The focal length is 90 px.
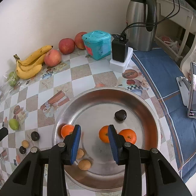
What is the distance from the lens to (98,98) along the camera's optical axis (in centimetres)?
22.4

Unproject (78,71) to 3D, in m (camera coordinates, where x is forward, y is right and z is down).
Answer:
(0.293, -0.066, -0.088)

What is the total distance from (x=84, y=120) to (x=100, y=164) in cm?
11.1

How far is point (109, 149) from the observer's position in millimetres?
179

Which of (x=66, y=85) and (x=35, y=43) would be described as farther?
(x=35, y=43)

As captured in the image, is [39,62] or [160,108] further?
[39,62]

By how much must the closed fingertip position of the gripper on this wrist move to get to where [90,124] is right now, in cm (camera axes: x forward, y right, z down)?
(8.5, -1.3, 1.7)

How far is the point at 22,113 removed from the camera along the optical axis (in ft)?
0.826

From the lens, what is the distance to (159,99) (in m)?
0.216

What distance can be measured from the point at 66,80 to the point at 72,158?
0.258m

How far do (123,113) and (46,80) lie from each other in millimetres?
286

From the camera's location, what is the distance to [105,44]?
26.3 centimetres

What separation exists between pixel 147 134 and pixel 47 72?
387 mm

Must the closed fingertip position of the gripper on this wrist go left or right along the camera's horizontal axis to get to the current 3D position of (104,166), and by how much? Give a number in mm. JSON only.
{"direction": "right", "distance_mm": 22}

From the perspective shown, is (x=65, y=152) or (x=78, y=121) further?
(x=78, y=121)

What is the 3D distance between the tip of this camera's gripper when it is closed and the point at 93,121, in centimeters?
8.8

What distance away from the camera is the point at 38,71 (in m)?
0.320

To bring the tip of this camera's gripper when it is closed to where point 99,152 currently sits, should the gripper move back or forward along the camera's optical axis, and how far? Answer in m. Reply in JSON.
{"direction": "forward", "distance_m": 0.052}

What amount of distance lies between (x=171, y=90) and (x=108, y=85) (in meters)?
0.204

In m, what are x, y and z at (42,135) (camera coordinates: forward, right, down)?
(0.210, -0.154, 0.104)

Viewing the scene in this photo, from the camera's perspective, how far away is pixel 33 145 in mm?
197

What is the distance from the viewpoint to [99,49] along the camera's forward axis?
269 millimetres

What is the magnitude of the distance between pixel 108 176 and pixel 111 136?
5.38 inches

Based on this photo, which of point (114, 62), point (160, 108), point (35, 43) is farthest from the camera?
point (35, 43)

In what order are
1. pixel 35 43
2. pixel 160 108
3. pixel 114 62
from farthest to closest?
pixel 35 43, pixel 114 62, pixel 160 108

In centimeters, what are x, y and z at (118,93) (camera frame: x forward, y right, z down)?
(21.2, 4.8, -1.0)

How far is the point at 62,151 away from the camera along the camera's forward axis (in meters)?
0.065
